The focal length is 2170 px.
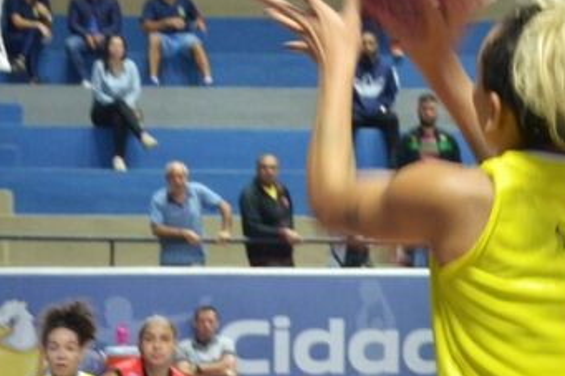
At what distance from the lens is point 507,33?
3.73 meters

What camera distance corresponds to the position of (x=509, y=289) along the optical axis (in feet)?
12.2

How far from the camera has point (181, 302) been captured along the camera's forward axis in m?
18.0

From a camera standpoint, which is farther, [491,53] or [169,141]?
[169,141]

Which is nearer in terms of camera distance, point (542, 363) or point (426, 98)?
point (542, 363)

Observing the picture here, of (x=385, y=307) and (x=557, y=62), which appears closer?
(x=557, y=62)

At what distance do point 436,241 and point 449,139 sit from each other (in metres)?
15.3

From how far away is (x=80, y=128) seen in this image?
2073cm

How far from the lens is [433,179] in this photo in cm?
364

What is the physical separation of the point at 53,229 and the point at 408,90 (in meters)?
4.41

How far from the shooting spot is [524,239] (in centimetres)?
372

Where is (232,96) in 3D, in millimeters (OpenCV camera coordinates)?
(-493, -904, 21539)

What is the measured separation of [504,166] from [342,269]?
48.4 ft

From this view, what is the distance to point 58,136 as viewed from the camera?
67.9 feet

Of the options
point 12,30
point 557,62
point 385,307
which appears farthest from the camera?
point 12,30

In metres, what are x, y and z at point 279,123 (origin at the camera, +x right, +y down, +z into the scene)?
(-0.03, -0.64, 21.48)

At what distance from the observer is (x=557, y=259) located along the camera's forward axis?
3750mm

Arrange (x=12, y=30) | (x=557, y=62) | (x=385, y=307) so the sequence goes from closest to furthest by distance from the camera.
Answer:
(x=557, y=62) < (x=385, y=307) < (x=12, y=30)

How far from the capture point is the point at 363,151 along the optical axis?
1986 cm

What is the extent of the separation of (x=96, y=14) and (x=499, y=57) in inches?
698

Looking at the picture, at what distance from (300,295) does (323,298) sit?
7.8 inches

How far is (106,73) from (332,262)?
274 centimetres

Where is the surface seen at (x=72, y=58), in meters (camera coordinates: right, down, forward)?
(-2.08, -1.28, 21.46)
